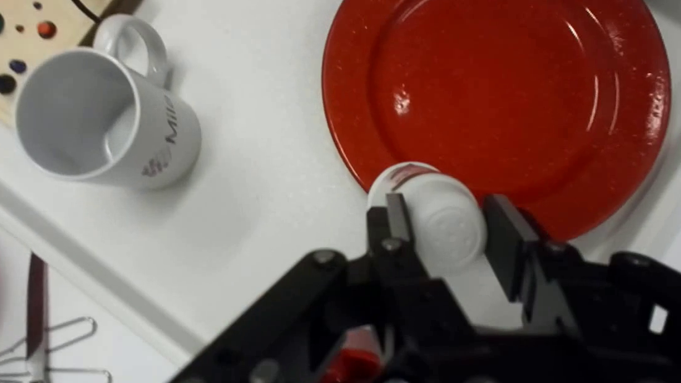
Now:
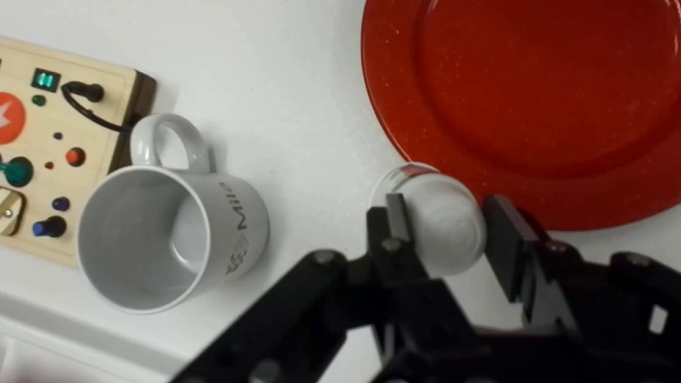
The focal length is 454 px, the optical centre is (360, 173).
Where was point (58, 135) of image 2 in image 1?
[38, 5]
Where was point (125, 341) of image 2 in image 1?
[32, 208]
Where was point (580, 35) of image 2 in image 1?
[512, 87]
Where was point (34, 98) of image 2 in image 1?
out of view
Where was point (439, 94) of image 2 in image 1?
[381, 93]
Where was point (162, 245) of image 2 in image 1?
[98, 135]
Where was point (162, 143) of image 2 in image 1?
[129, 46]
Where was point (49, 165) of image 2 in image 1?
[20, 28]
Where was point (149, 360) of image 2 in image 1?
[47, 231]
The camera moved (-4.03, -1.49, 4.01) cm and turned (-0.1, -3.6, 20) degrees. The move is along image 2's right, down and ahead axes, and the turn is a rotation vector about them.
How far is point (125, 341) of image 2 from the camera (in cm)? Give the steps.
Same point in image 1: (32, 208)
Lens distortion: small
Without the rotation = (32, 208) rotated by (0.1, 3.6, -20) degrees = (103, 307)
Parallax in y = 307 - 341 = -34 px
Pixels from centre = 307 - 173 = 134 px
Depth = (focal length * move down - pixels from centre * move ahead) / parallax = (454 * (-1.49) - 134 * 4.01) / (-34) = (-676.46 - 537.34) / (-34) = -1213.8 / (-34) = 35.7 cm
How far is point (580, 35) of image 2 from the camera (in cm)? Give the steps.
Same point in image 1: (512, 87)
Lens distortion: small
Without the rotation = (512, 87) rotated by (0.1, 3.6, -20) degrees = (504, 32)
Parallax in x = 504 - 580 = -76 px
Pixels from centre = 504 - 360 = 144 px
Depth = (focal length * move right - pixels from centre * move ahead) / parallax = (454 * (-4.03) - 144 * 4.01) / (-76) = (-1829.62 - 577.44) / (-76) = -2407.06 / (-76) = 31.7 cm
